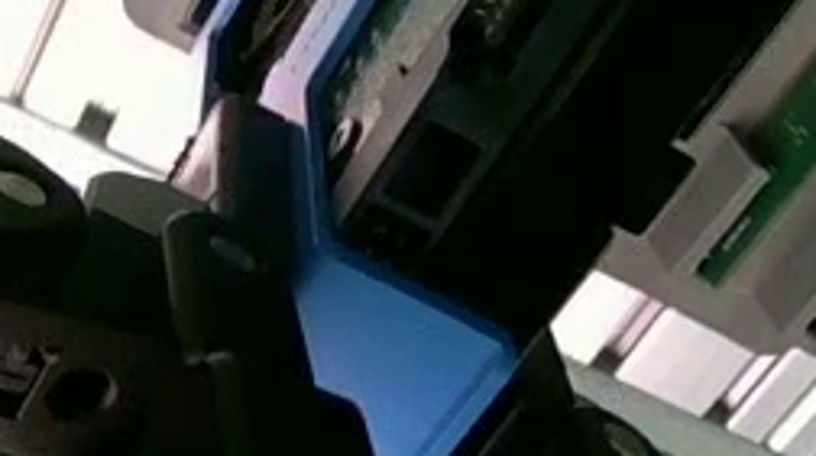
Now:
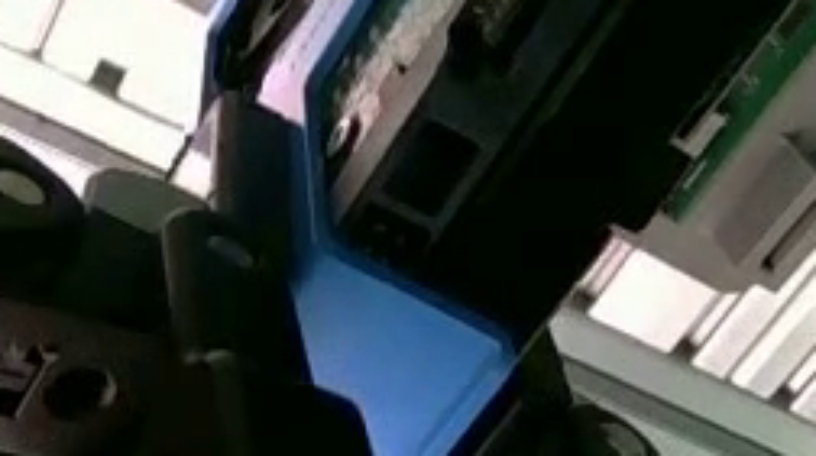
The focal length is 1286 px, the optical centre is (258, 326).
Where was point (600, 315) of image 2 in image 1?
[627, 376]
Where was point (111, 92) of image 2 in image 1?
[98, 140]
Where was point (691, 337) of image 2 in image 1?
[726, 400]
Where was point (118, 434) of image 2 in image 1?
on the gripper
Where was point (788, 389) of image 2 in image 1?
out of view
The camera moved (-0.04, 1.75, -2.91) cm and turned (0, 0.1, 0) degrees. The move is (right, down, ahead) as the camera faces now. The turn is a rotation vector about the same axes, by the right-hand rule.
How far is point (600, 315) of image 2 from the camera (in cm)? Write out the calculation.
Match in image 1: (627, 376)
Lens distortion: small
Without the rotation = (627, 376) rotated by (0, -0.1, 0) degrees = (625, 376)
Disparity in y = 376 − 315 = 61 px
Pixels from centre = 376 − 326 = 50 px
Depth = (focal length × move down − pixels from centre × move ahead) ÷ disparity = (1286 × 1.75 − 50 × (-2.91)) ÷ 61 = (2250.5 − (-145.5)) ÷ 61 = 2396 ÷ 61 = 39.3 cm
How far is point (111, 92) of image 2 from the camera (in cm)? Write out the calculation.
Match in image 1: (98, 140)
Lens distortion: small
Without the rotation = (98, 140) rotated by (0, -0.1, 0) degrees = (96, 140)
Disparity in y = 140 − 92 = 48 px
Pixels from centre = 140 − 326 = -186 px
Depth = (focal length × move down − pixels from centre × move ahead) ÷ disparity = (1286 × 1.75 − (-186) × (-2.91)) ÷ 48 = (2250.5 − 541.26) ÷ 48 = 1709.24 ÷ 48 = 35.6 cm
